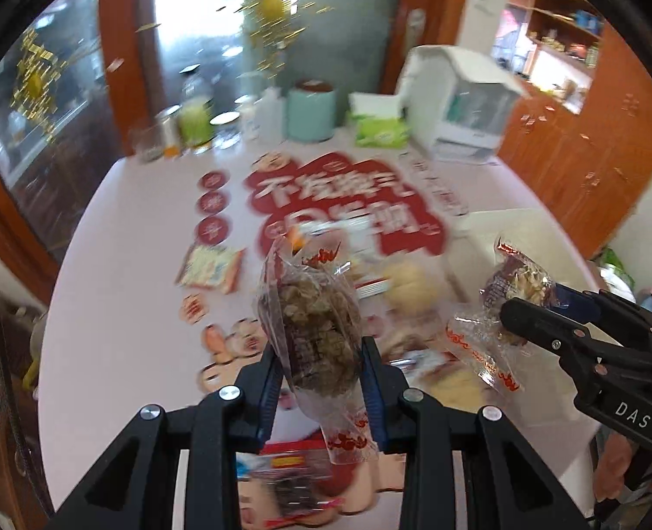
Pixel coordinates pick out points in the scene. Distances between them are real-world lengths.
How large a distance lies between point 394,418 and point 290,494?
0.642 feet

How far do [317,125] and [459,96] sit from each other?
333mm

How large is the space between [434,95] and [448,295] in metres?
0.454

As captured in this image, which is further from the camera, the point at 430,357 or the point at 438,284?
the point at 438,284

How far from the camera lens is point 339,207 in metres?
0.430

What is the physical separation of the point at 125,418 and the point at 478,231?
0.544 m

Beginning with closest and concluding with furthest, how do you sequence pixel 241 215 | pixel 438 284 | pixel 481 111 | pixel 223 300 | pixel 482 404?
pixel 482 404 < pixel 223 300 < pixel 438 284 < pixel 241 215 < pixel 481 111

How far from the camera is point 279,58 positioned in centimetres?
47.4

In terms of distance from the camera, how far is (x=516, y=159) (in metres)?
1.622

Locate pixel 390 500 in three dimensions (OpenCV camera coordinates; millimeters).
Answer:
(69, 236, 186)

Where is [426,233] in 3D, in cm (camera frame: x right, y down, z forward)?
(16.7, -5.2, 42.1)

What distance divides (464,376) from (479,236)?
0.237m

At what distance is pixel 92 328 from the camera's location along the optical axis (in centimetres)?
24.9

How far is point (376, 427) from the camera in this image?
0.071 metres

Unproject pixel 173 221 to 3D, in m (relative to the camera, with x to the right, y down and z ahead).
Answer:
(-0.244, -0.073, 0.376)

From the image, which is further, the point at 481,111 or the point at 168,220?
the point at 481,111

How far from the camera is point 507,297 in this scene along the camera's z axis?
12.5 cm

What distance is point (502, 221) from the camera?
37.2cm

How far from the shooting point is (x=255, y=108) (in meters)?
0.479

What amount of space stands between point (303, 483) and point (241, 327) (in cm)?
18.2

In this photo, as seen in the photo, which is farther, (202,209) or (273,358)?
(202,209)

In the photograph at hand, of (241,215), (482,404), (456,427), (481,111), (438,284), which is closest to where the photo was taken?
(456,427)

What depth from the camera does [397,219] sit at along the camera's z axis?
0.433 m
